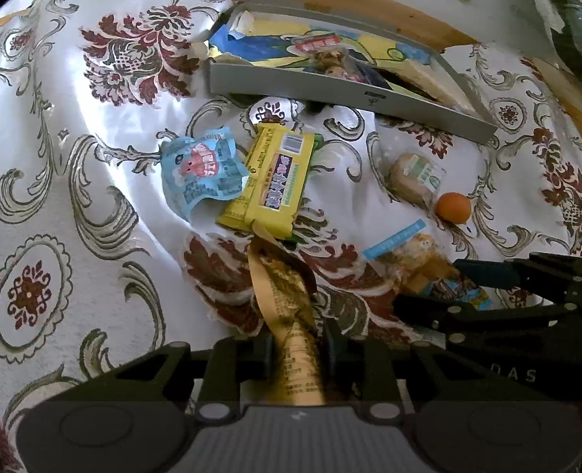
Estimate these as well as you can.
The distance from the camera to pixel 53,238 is 5.7 inches.
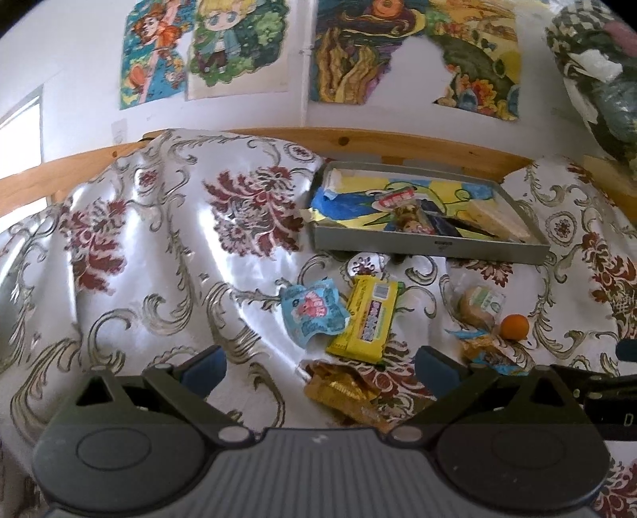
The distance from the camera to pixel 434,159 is 22.6 inches.
